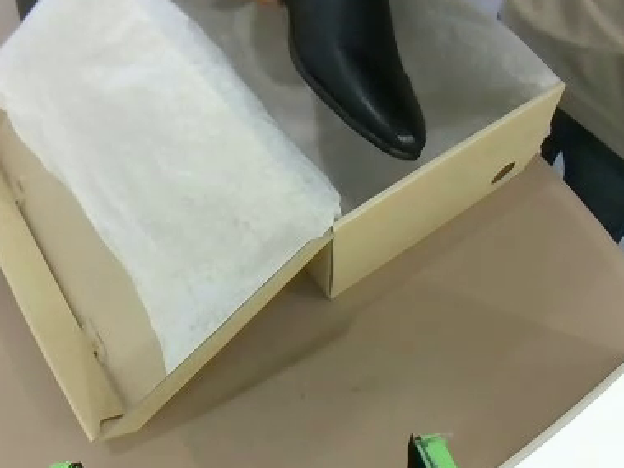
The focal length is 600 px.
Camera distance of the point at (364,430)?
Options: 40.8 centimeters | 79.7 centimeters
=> 40.8 centimeters
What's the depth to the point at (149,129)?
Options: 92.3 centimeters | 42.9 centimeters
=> 42.9 centimeters
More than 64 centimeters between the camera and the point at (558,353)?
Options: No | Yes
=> No
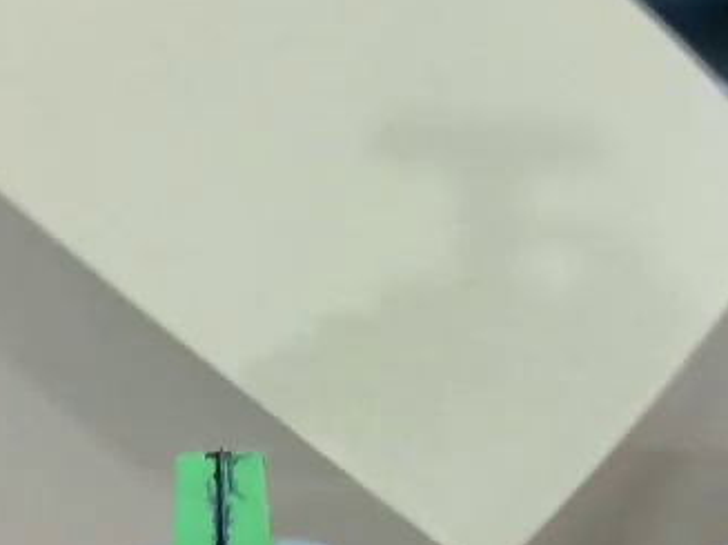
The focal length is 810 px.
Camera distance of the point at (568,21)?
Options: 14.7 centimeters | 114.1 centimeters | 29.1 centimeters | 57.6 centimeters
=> 29.1 centimeters
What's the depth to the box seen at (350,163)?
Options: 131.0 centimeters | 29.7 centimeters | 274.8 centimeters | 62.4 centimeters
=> 29.7 centimeters
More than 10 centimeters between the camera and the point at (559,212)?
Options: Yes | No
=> Yes
